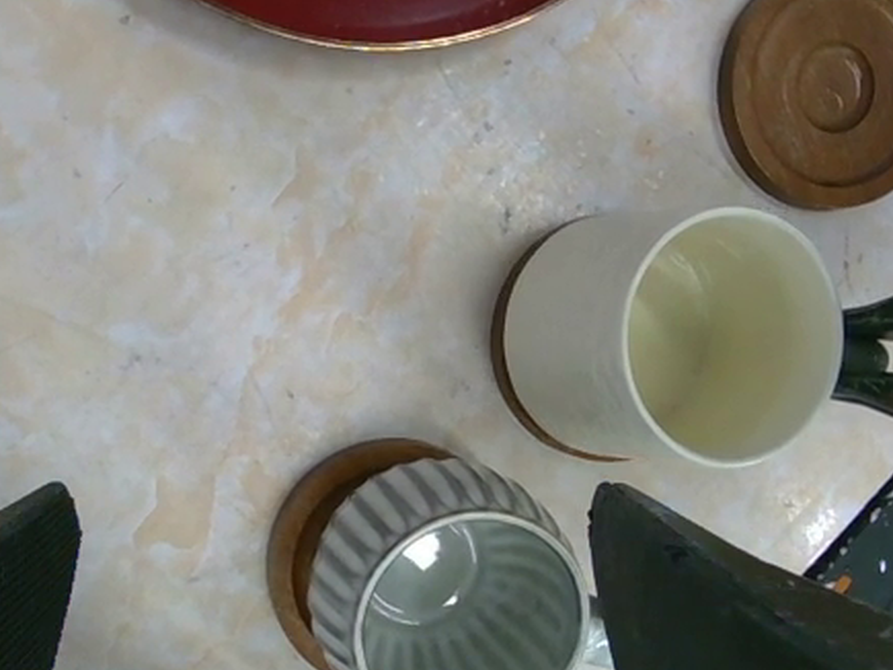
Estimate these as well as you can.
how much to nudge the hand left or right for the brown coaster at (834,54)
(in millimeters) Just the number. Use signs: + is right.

+227

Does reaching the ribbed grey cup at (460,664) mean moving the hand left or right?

right

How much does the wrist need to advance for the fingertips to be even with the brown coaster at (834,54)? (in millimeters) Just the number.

293

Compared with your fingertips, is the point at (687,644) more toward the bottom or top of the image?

bottom

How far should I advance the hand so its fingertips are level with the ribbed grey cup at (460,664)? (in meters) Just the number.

0.07

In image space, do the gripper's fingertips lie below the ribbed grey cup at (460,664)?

no

